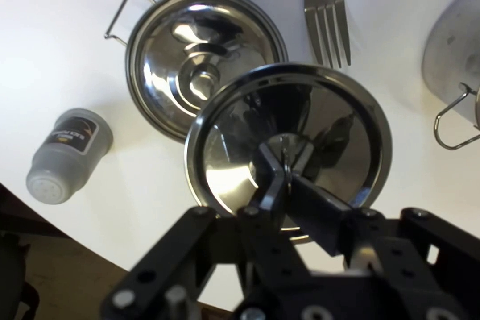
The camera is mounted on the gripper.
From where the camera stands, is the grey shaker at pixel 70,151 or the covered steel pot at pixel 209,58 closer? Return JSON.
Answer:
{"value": "covered steel pot"}
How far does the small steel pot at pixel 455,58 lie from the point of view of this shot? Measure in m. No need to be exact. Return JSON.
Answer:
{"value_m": 0.20}
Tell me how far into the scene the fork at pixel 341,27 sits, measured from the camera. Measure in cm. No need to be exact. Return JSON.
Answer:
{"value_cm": 21}
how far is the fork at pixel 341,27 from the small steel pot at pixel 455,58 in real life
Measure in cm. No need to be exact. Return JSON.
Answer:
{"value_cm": 7}
